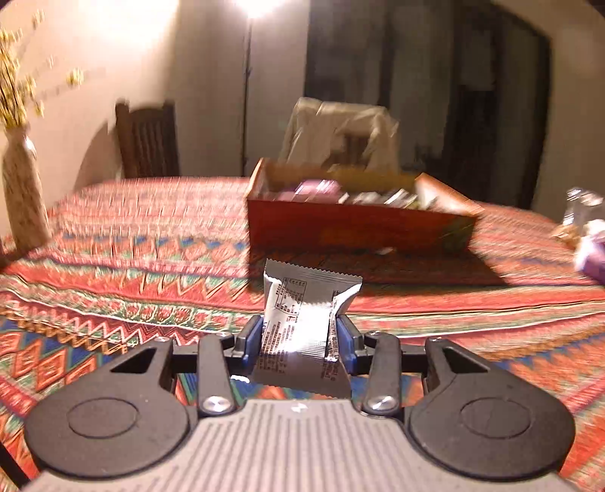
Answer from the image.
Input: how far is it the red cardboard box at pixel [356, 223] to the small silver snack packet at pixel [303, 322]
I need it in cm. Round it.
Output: That's roughly 22 cm.
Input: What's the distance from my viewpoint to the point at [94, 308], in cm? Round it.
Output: 21 cm.
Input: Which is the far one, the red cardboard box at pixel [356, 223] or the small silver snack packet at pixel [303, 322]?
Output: It's the red cardboard box.
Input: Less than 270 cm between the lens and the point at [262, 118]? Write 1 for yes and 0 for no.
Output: 1
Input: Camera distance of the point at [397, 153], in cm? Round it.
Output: 121 cm from the camera.
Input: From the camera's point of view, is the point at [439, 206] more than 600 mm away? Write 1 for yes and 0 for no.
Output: 0
